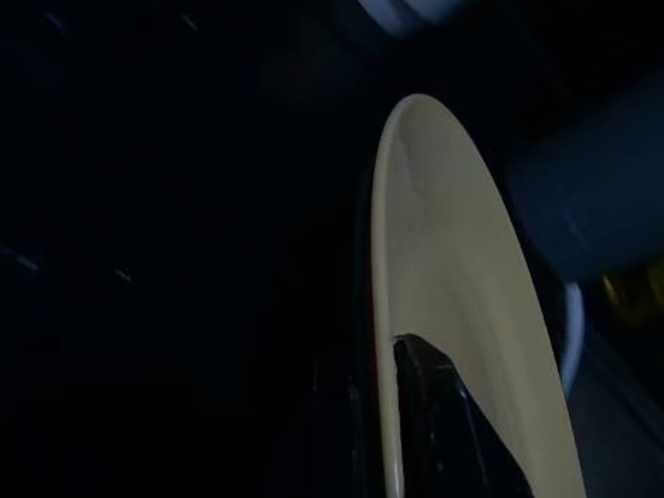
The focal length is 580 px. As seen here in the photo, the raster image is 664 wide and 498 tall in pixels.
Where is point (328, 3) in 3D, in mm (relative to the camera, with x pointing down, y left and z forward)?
(-140, 2, 336)

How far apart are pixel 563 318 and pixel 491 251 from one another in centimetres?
21.6

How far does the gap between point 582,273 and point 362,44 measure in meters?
0.23

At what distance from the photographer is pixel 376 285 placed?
0.10 metres

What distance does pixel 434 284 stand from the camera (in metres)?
0.21

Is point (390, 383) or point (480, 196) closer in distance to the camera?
point (390, 383)

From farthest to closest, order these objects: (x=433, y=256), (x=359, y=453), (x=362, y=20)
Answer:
(x=362, y=20)
(x=433, y=256)
(x=359, y=453)

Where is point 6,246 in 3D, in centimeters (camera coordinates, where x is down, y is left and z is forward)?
(-0.1, 8.3, 14.6)

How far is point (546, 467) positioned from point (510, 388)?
0.03 meters

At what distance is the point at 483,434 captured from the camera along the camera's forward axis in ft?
0.25

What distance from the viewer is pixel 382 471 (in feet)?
0.23

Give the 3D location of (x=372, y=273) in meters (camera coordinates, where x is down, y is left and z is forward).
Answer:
(0.004, -0.007, 0.097)

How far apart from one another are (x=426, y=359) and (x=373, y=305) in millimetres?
12

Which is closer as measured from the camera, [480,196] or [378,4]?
[480,196]

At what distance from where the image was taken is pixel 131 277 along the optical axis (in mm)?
167

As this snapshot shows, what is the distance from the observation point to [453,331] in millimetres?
212

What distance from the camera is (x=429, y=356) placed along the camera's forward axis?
0.09 metres

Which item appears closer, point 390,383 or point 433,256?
point 390,383

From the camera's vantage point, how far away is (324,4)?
334mm

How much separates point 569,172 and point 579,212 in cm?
3.0

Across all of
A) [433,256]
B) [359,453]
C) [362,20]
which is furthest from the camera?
[362,20]

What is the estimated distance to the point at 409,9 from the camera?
1.188ft
